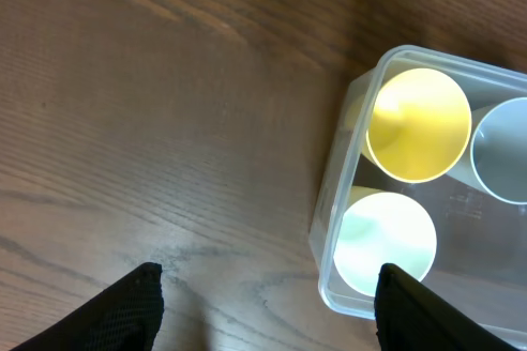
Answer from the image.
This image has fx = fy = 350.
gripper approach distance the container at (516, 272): 196 mm.
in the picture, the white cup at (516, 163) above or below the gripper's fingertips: Above.
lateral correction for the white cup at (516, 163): Right.
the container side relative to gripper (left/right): Right.
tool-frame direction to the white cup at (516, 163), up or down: Down.
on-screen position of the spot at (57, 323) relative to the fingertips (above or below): Below.
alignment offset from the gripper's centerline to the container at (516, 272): Right 259 mm; down 188 mm.
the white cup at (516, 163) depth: 288 mm.
